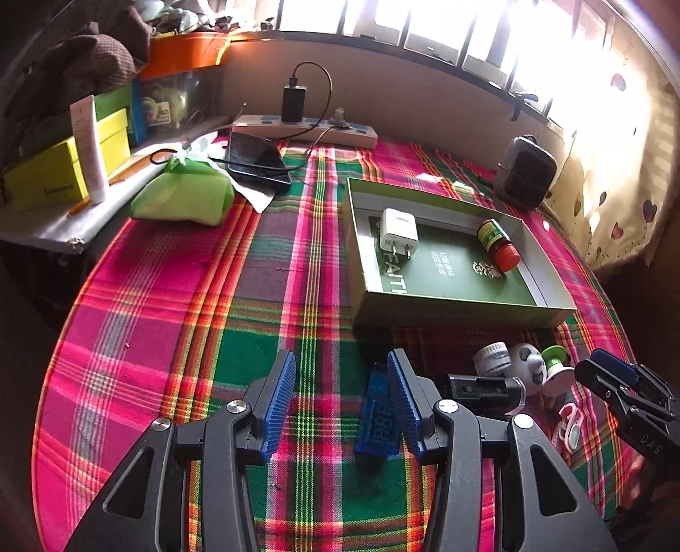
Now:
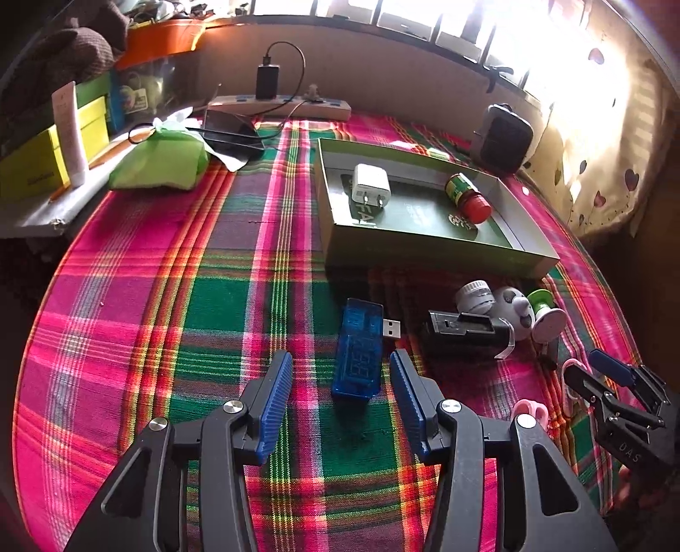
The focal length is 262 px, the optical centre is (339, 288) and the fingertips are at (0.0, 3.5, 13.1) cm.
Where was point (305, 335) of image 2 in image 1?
[332, 395]
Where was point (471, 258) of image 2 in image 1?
[493, 314]
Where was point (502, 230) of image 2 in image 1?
[523, 277]
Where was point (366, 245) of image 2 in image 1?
[393, 306]
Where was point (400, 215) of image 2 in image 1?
[427, 264]
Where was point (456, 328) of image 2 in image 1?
[472, 393]
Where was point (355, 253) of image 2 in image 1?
[382, 312]
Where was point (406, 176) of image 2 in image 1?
[433, 219]
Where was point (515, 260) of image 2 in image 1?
[534, 315]
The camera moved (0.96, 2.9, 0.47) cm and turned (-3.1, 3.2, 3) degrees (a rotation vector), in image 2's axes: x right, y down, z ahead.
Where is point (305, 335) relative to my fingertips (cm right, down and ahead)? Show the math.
Match in image 1: (332, 395)
Lens distortion: too large to triangulate
Depth by eye ~ 14.2 cm
Right of the camera = (x - centre x) * depth / focal length = (305 - 339) * 14.2 / 262 = -1.8 cm
Down from the camera = (y - centre y) * depth / focal length = (335 - 288) * 14.2 / 262 = 2.5 cm
Offset = (right, down, depth) - fingertips = (-1.8, 2.5, 14.2) - (0.0, 3.5, 13.1) = (-1.8, -1.0, 1.1) cm
Between the fingers? maybe
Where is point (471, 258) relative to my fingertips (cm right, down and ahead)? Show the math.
Match in image 1: (493, 314)
Lens distortion: too large to triangulate
Depth by eye ~ 18.0 cm
Right of the camera ~ 10.1 cm
Down from the camera ~ -2.3 cm
Offset = (right, down, depth) - fingertips = (10.1, -2.3, 18.0) - (0.0, 3.5, 13.1) = (10.1, -5.8, 4.9) cm
Between the fingers? no
